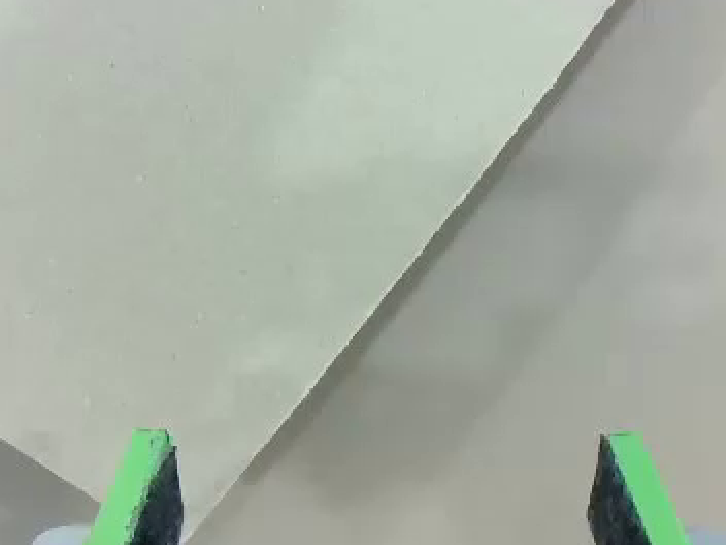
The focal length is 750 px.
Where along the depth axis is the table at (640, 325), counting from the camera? 26 centimetres
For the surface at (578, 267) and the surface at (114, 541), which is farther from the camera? the surface at (578, 267)
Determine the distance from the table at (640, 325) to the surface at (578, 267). 3 centimetres
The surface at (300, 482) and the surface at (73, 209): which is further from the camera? the surface at (300, 482)
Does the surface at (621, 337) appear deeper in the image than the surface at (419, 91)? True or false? true
